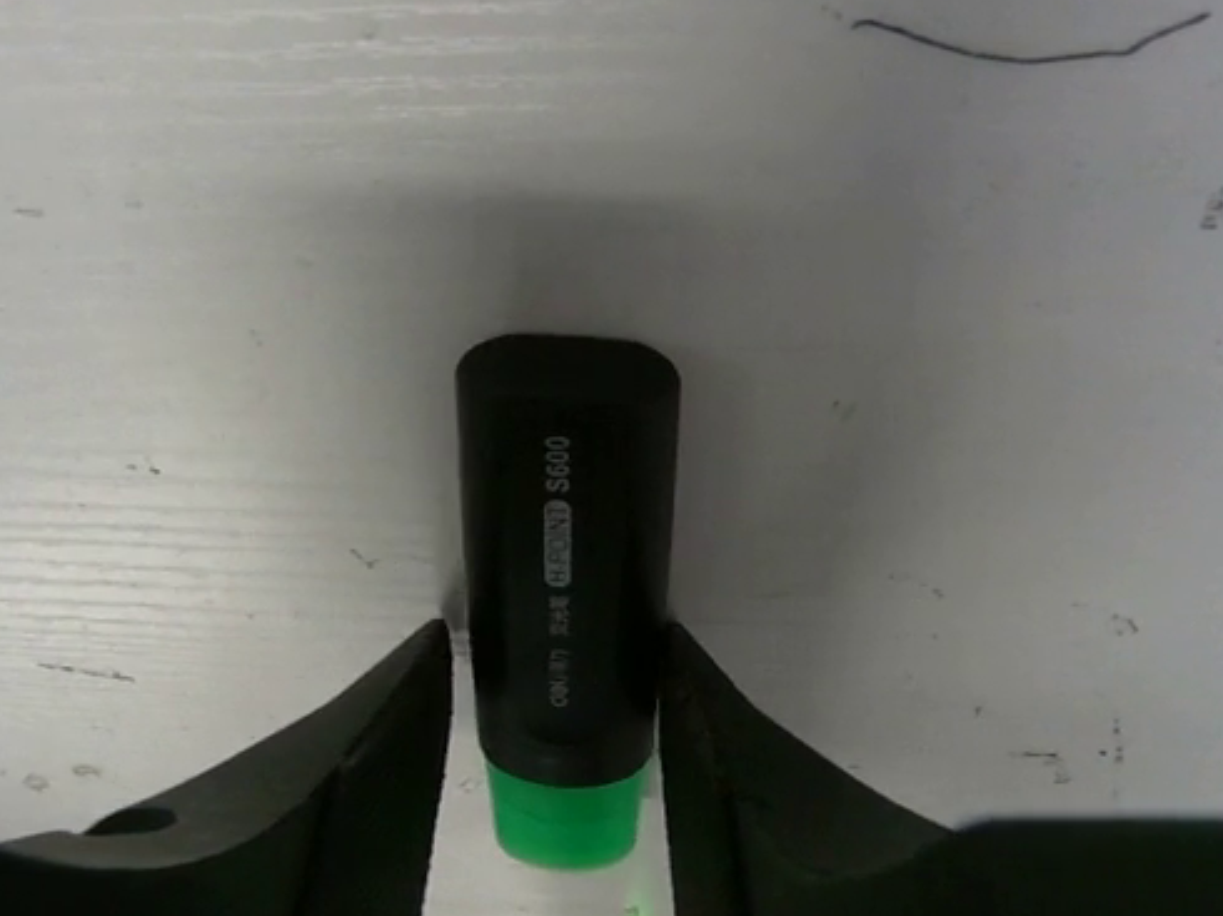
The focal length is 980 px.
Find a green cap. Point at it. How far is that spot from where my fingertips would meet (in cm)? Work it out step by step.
Where the fingertips would meet: pixel (553, 643), depth ≈ 14.9 cm
Green cap: pixel (565, 814), depth ≈ 15.5 cm
Forward = object depth − fingertip depth = 15.5 − 14.9 = 0.6 cm
Right of the fingertips ≈ 0.2 cm
Down from the fingertips ≈ 2.8 cm
Distance = √(forward² + right² + down²) = √(0.6² + 0.2² + 2.8²) = 2.9 cm
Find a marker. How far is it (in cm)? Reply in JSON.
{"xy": [565, 520], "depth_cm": 11.5}
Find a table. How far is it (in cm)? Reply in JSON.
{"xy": [1044, 295], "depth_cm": 10.0}
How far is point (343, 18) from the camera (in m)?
0.085
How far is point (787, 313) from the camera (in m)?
0.104
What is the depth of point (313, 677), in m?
0.164
